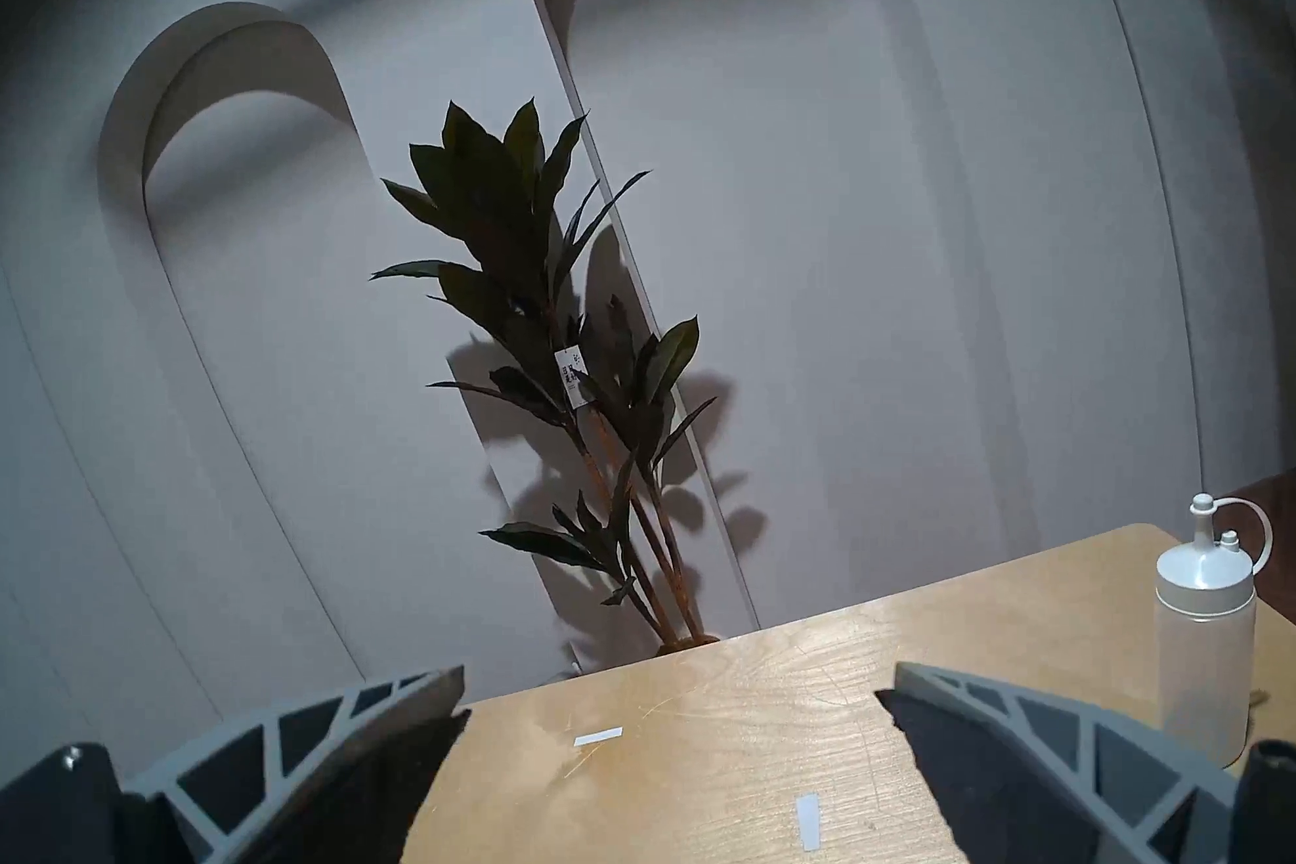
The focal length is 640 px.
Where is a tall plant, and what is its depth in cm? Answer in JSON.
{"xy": [488, 193], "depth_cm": 113.6}
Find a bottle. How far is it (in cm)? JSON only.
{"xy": [1206, 582], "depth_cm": 28.1}
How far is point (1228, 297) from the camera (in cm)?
161.8
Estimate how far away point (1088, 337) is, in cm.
148.2
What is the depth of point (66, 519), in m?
1.620
